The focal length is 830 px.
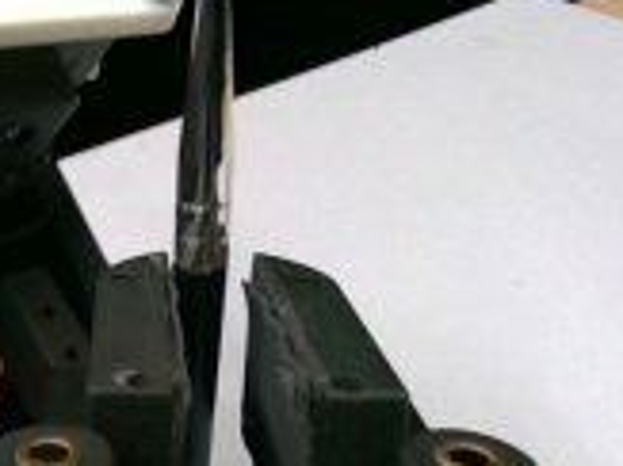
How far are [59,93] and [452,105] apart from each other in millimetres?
378

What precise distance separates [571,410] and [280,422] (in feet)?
0.821

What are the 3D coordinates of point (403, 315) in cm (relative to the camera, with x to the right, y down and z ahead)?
(3.6, 3.4, 35.9)

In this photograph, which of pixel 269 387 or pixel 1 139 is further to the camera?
pixel 1 139

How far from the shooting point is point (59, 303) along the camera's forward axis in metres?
0.163

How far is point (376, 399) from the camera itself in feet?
0.241

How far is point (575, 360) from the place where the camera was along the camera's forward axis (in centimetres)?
33.1

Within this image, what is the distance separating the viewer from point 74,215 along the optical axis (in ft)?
0.567

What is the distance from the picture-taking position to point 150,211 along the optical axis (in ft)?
1.441

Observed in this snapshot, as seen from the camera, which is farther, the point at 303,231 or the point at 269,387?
the point at 303,231

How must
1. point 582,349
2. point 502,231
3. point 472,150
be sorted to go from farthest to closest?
point 472,150 > point 502,231 > point 582,349

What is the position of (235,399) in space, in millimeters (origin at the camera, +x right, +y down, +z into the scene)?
(-31, 66, 328)

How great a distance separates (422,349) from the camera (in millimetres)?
341

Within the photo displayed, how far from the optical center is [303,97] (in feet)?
1.732

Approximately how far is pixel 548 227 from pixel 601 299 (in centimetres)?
5.2

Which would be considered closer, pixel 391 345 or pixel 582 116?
pixel 391 345

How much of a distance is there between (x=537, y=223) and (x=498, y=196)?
2.7cm

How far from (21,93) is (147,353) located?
0.260 ft

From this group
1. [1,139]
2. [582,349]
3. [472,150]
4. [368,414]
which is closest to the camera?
[368,414]

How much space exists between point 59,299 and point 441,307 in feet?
0.732

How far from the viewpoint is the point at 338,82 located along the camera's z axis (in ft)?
1.777

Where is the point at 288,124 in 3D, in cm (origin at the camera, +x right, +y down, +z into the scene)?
(-1.6, -6.4, 50.2)

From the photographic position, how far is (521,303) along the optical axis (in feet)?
1.178
